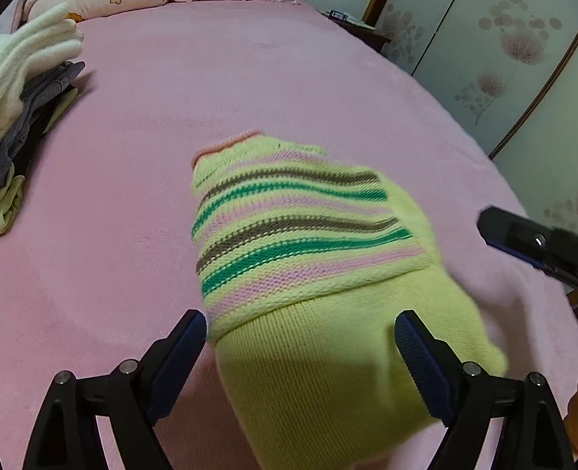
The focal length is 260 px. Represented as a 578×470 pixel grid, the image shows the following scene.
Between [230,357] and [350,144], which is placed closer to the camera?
[230,357]

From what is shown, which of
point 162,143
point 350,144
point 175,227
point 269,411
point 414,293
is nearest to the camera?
point 269,411

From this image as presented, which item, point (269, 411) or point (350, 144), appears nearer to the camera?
point (269, 411)

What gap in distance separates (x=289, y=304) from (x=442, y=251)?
0.183 metres

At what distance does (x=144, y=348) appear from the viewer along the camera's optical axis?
0.120 metres

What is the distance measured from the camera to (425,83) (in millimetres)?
1133

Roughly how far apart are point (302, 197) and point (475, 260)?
207 millimetres

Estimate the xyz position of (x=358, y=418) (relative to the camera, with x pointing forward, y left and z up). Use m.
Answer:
(0.085, -0.028, -0.074)

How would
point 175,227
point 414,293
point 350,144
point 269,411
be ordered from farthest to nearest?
point 350,144
point 175,227
point 414,293
point 269,411

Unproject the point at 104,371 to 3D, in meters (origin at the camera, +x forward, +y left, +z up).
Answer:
(0.104, 0.105, -0.075)

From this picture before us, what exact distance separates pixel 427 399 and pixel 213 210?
0.127 meters

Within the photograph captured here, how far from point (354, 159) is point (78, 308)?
0.902 ft

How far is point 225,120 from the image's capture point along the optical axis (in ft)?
0.820

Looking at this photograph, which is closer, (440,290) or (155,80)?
(440,290)

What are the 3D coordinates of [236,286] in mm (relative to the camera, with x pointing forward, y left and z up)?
(108, 22, -22)

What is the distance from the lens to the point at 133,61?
305mm

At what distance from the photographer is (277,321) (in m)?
0.100

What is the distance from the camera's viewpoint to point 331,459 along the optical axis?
0.076 meters

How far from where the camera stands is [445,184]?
0.283 m

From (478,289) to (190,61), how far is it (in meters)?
0.484

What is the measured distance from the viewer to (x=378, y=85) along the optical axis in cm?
43.0

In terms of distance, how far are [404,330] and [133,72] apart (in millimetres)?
440

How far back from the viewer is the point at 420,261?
0.128 metres
